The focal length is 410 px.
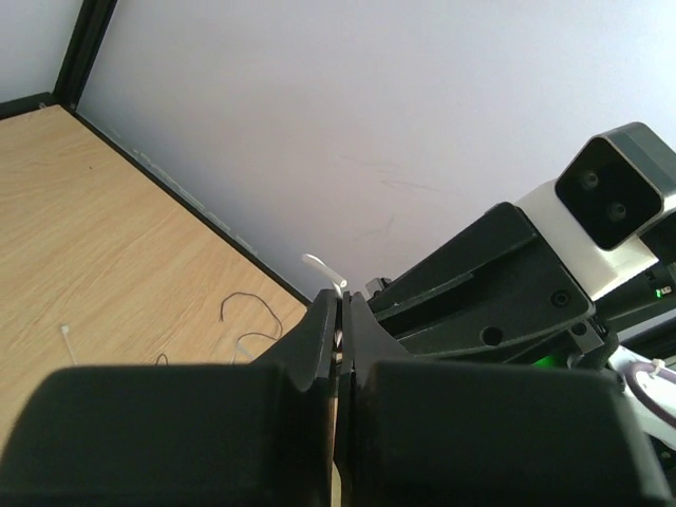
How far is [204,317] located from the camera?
0.60 m

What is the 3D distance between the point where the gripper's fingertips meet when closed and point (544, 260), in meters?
0.10

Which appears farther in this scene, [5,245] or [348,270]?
[348,270]

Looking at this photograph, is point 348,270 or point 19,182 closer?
point 19,182

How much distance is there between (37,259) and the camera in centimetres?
49.4

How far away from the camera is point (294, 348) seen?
90 mm

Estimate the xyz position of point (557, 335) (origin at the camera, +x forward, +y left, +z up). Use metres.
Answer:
(0.174, -0.093, -0.034)

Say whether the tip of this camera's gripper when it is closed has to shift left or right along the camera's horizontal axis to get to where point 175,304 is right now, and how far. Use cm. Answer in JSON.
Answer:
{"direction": "left", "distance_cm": 22.2}

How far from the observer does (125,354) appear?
497 mm

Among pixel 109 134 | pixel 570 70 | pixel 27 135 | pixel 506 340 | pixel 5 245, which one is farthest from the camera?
pixel 109 134

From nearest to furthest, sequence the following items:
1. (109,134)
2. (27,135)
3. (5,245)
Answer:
(5,245) → (27,135) → (109,134)

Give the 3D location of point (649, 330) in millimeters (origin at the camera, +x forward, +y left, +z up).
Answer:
(691, -525, -127)

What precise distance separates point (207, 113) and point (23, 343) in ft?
1.38

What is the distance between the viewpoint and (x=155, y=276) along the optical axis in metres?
0.59

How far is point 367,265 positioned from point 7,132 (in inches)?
22.72

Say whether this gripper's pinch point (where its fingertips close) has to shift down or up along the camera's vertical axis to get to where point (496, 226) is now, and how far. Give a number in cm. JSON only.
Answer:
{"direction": "up", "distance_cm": 3.1}

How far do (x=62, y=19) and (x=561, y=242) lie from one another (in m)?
0.72

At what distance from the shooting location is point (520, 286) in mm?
176

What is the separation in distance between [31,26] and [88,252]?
319mm

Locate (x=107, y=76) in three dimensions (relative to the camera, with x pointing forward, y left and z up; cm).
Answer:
(67.9, 38.3, 29.5)

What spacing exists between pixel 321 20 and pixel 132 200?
384 mm

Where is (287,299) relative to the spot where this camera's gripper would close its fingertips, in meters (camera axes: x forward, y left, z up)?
(0.582, 0.083, -0.061)

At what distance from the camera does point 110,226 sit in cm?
58.4

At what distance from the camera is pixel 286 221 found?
2.466 ft

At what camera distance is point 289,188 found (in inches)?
28.06

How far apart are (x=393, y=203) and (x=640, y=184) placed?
52.7 cm
